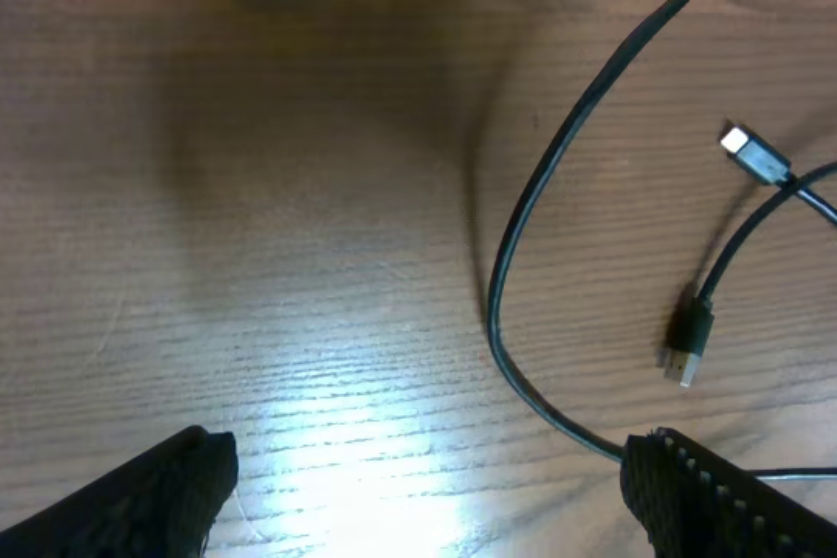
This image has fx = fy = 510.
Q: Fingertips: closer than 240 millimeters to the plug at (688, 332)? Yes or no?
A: Yes.
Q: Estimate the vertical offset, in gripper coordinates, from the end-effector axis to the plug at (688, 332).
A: Down by 37 millimeters.
